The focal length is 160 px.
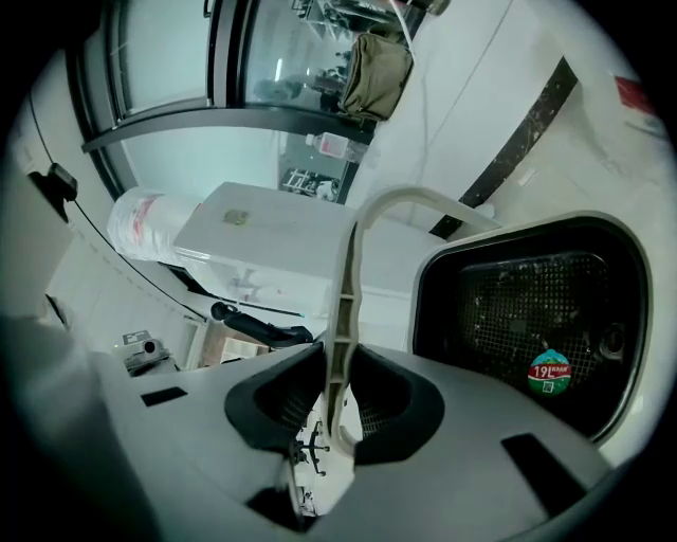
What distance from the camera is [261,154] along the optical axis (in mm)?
647

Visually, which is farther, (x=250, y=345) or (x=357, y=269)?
(x=250, y=345)

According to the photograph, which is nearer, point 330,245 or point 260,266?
point 260,266

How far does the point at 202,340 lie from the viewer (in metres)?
2.629

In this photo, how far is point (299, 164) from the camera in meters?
0.761

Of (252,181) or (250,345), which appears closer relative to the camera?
(252,181)

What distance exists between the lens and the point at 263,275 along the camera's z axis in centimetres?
35.0

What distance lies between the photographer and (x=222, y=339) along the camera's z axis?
9.281 ft

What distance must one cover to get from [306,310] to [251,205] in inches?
15.01

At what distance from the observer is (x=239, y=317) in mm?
1175

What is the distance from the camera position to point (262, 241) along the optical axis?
1.130 feet

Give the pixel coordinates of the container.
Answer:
(529, 307)

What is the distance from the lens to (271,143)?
60.7cm

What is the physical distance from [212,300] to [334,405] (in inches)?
124.56

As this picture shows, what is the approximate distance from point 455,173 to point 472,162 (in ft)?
0.192

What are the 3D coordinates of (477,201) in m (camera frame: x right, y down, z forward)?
(0.460, -0.220, 0.410)

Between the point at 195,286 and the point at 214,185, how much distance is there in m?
2.477

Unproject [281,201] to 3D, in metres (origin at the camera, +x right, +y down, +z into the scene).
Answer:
(-0.166, -0.194, 0.434)

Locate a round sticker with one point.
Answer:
[549, 372]

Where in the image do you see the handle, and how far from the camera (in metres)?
(341, 307), 0.098 metres
